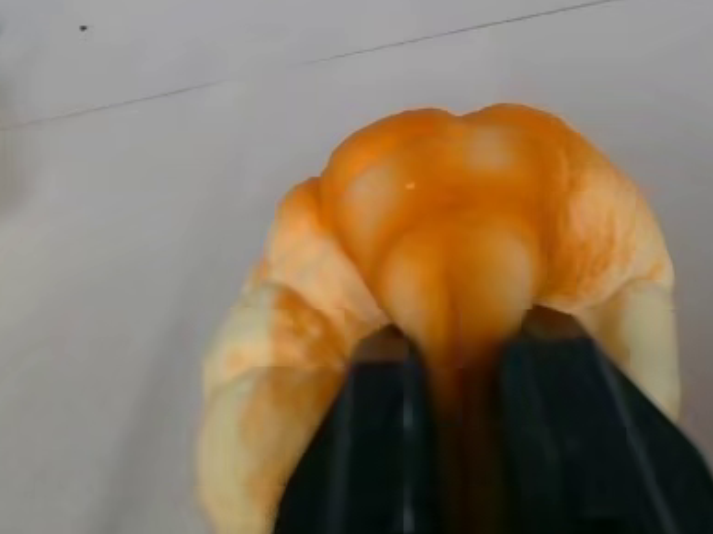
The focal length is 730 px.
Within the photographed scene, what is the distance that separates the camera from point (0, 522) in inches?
5.94

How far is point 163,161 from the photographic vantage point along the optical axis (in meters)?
0.216

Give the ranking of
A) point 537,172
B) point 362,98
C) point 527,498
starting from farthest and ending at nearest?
point 362,98 > point 537,172 > point 527,498

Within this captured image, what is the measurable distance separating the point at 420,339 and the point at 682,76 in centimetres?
12.8

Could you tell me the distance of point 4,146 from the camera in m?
0.242

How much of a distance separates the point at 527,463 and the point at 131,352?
0.417 ft

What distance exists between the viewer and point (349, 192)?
9.6 centimetres

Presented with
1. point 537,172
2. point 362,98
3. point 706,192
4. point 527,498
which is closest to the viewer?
point 527,498

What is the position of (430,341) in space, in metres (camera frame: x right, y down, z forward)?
(0.009, 0.008, 0.081)

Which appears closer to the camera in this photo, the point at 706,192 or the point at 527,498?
the point at 527,498

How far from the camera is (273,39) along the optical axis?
0.764 feet

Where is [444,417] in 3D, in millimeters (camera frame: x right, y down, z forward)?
(10, 16, 76)

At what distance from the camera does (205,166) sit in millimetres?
208

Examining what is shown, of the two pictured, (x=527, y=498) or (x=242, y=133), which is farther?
(x=242, y=133)

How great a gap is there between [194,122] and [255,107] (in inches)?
0.79

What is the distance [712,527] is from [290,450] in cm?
4.6

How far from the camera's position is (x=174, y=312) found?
17.5 cm

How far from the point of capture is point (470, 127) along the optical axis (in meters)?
0.095

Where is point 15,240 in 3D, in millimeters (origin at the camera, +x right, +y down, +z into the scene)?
(-97, -8, 212)

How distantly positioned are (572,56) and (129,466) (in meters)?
0.148

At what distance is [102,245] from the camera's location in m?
0.199

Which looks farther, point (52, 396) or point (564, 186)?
point (52, 396)
